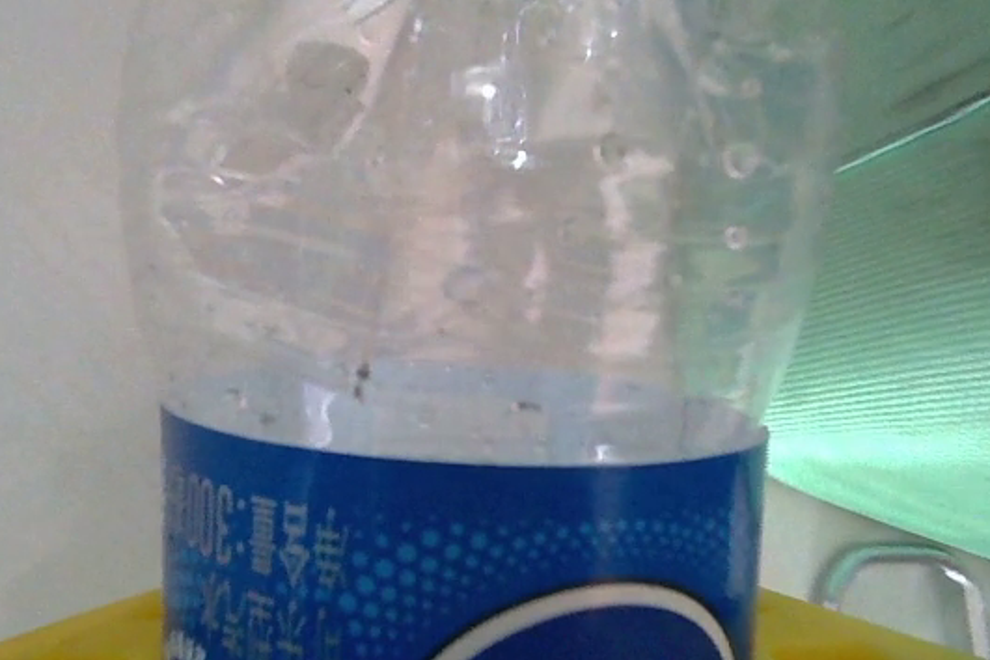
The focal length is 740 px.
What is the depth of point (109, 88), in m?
0.13
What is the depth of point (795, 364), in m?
0.13
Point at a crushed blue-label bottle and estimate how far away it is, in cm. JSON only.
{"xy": [385, 619], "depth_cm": 4.9}
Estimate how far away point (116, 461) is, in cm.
12.2
